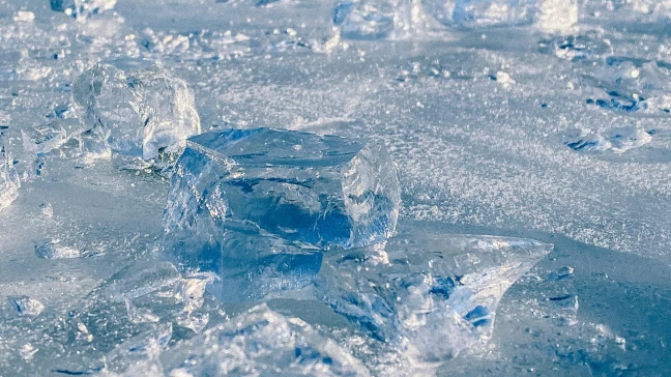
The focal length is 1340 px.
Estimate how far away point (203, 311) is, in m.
1.133
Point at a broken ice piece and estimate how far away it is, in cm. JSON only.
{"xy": [274, 206], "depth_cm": 117.0}
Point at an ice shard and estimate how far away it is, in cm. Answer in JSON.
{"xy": [422, 294], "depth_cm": 110.1}
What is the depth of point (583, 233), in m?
1.249
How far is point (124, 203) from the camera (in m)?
1.296
